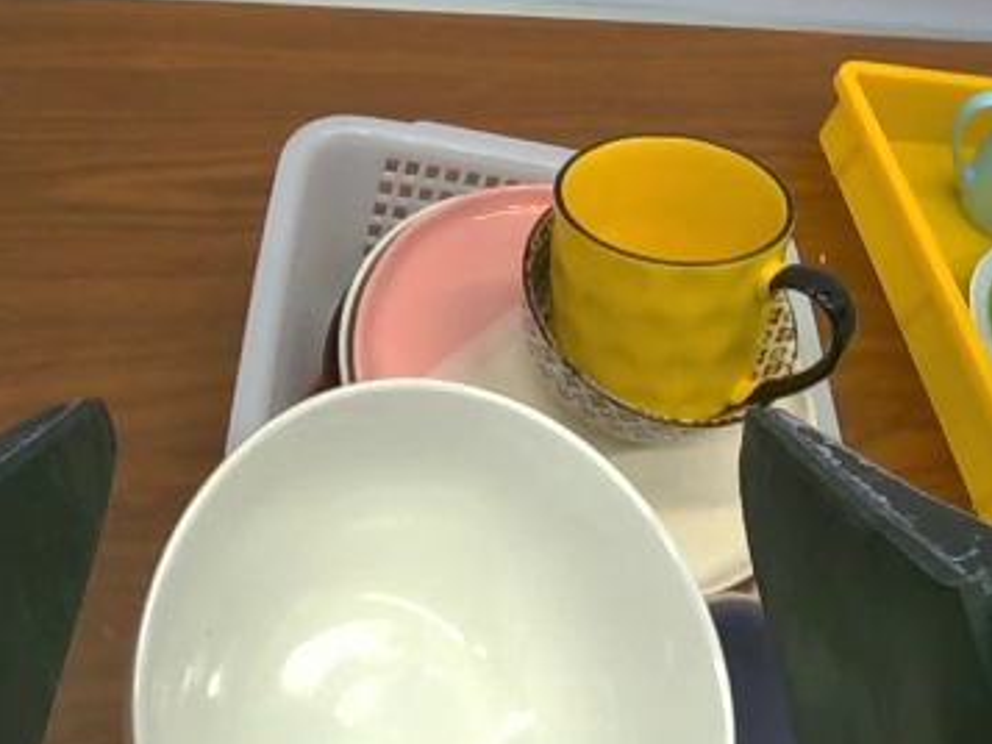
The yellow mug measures 0.100 meters across.
